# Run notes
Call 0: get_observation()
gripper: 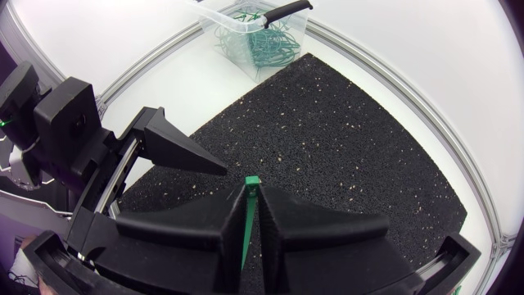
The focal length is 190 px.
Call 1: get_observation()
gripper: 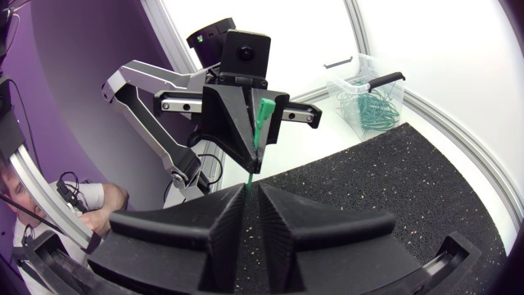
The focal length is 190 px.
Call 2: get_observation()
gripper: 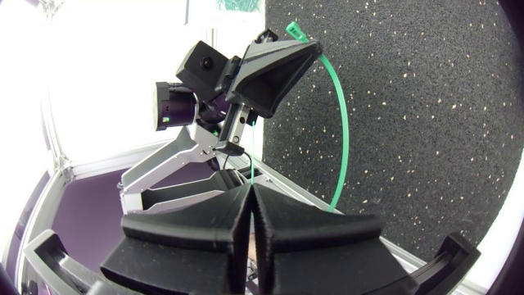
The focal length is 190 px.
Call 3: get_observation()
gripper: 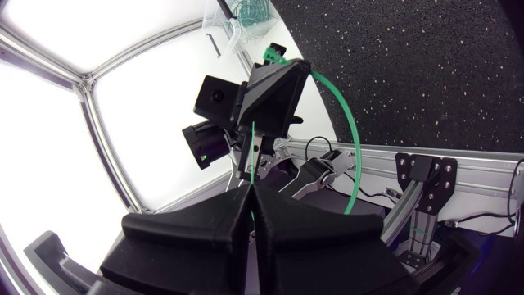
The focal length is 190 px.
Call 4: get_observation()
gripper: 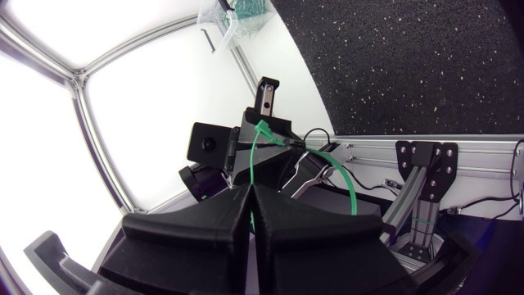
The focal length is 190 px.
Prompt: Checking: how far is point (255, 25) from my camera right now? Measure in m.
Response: 0.52 m

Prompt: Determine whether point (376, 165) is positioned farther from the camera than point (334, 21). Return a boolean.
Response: True

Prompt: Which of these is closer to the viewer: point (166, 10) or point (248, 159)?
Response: Point (248, 159)

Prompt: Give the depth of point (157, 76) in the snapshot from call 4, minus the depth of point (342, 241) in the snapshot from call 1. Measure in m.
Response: 0.66 m

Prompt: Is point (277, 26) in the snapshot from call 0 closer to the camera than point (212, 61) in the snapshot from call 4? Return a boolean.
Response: True

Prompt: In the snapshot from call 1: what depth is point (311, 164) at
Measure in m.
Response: 0.45 m

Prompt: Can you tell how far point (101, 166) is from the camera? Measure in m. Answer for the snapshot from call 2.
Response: 0.57 m

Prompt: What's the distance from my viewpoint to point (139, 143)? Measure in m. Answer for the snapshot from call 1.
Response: 1.44 m

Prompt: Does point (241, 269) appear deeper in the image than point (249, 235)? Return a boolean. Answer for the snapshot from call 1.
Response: False

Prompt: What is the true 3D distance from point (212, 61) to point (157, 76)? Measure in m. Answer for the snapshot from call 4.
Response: 0.26 m

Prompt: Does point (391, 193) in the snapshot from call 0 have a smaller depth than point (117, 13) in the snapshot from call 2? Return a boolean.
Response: True

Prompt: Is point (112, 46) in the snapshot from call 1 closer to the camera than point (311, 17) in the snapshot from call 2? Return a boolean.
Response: False

